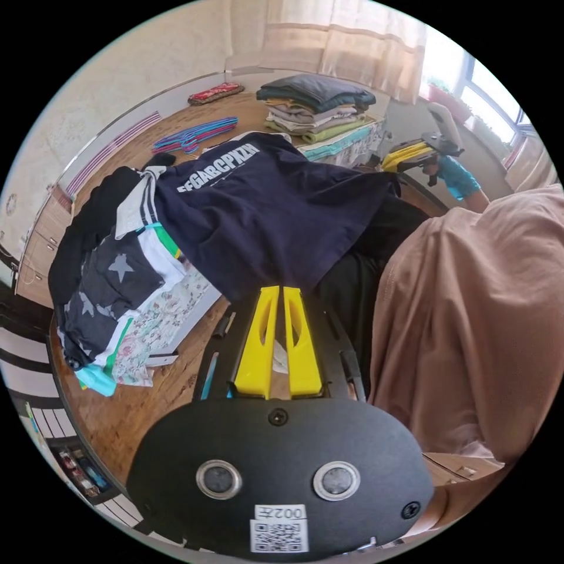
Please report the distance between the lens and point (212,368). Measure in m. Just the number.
0.066
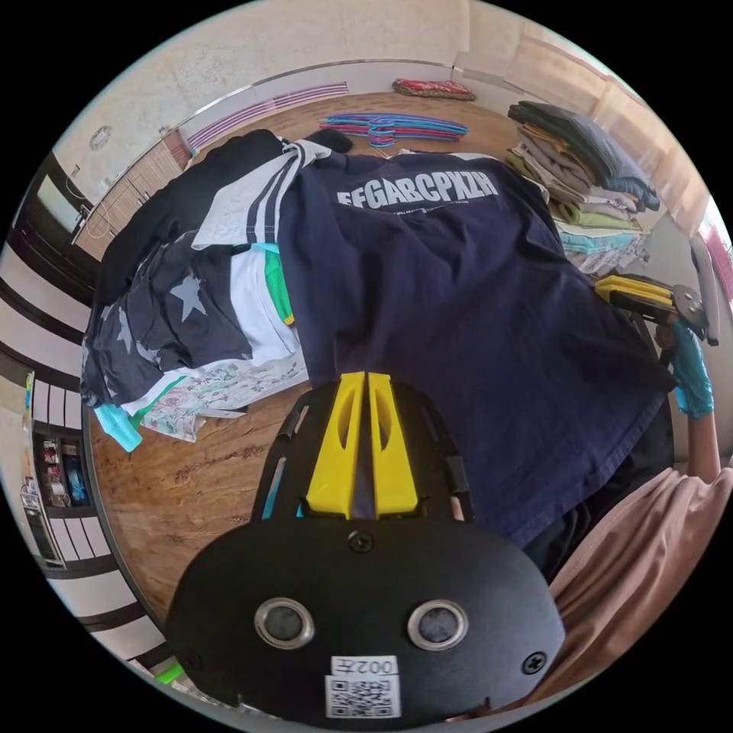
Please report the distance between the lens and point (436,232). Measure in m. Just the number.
0.261
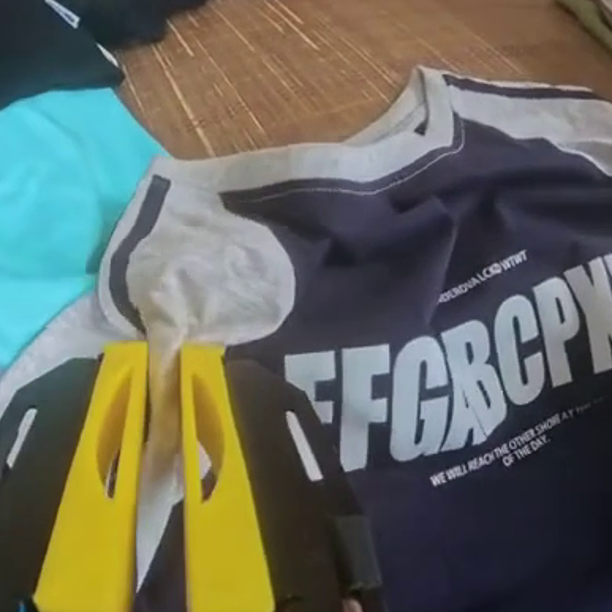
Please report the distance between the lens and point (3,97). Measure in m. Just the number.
0.254
